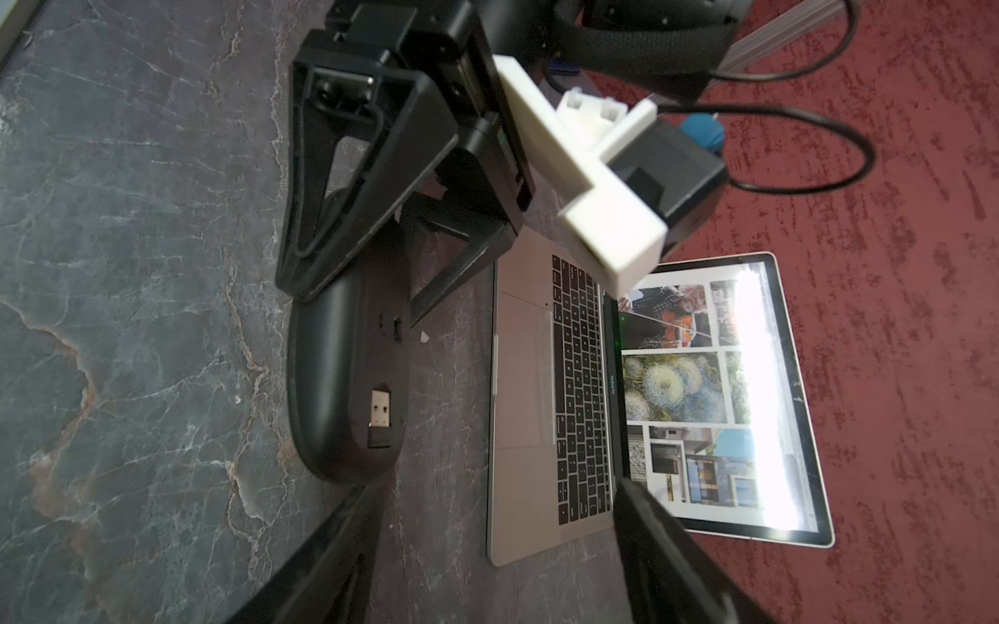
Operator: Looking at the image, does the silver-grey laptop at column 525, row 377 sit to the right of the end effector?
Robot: Yes
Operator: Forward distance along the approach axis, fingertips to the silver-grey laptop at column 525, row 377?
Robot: 22.8 cm
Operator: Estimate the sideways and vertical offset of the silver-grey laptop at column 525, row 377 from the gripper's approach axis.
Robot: Right 3.0 cm, down 13.3 cm
